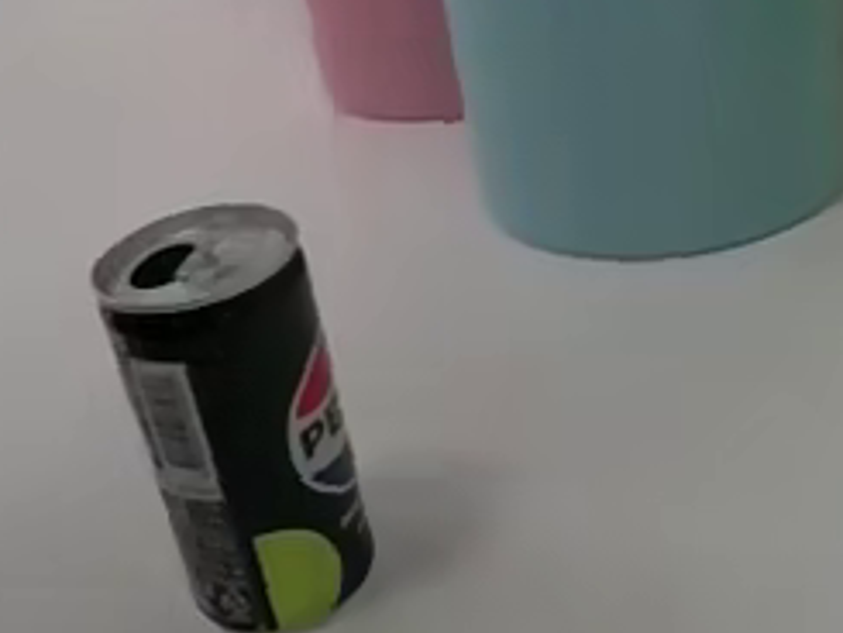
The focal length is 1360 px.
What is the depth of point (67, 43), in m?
0.922
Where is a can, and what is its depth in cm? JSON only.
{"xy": [218, 345], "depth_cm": 31.7}
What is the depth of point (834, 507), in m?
0.364
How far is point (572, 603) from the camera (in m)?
0.349
